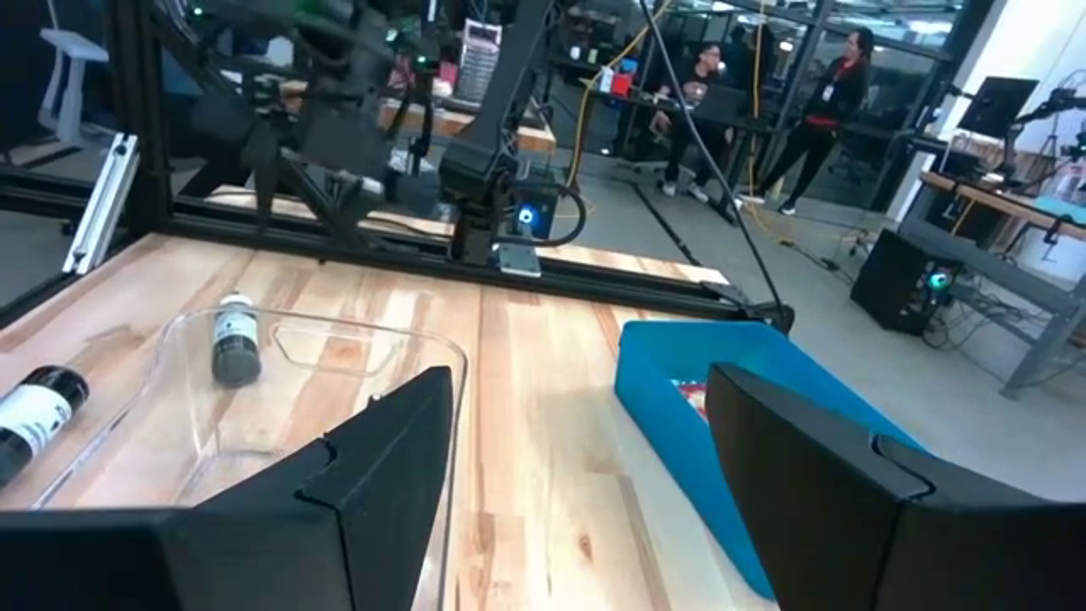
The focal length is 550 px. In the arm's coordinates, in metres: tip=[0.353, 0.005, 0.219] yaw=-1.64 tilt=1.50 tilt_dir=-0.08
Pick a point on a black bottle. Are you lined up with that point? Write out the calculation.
Black bottle: pixel (39, 406)
Spot straight below the gripper: below the image
Offset right in the image: about -0.287 m
Offset up in the image: about 0.179 m
Image right, in the arm's axes = (cos(yaw), sin(yaw)) = (cos(-1.64), sin(-1.64)) = (-0.069, -0.998)
Image up, in the arm's axes = (-sin(yaw), cos(yaw)) = (0.998, -0.069)
Move = offset right * image right + offset up * image up = -0.287 * (-0.069, -0.998) + 0.179 * (0.998, -0.069) = (0.198, 0.274) m
Goal = tip + move = (0.353, 0.005) + (0.198, 0.274) = (0.551, 0.279) m
Distance to move = sqrt(0.198^2 + 0.274^2) = 0.338 m
Lined up (within 0.02 m)? 0.338 >= 0.02, so no
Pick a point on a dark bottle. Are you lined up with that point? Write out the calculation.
Dark bottle: pixel (235, 348)
Spot straight below the gripper: below the image
Offset right in the image: about -0.216 m
Offset up in the image: about 0.268 m
Image right, in the arm's axes = (cos(yaw), sin(yaw)) = (cos(-1.64), sin(-1.64)) = (-0.069, -0.998)
Image up, in the arm's axes = (-sin(yaw), cos(yaw)) = (0.998, -0.069)
Move = offset right * image right + offset up * image up = -0.216 * (-0.069, -0.998) + 0.268 * (0.998, -0.069) = (0.282, 0.197) m
Goal = tip + move = (0.353, 0.005) + (0.282, 0.197) = (0.635, 0.202) m
Distance to move = sqrt(0.282^2 + 0.197^2) = 0.344 m
Lined up (within 0.02 m)? 0.344 >= 0.02, so no
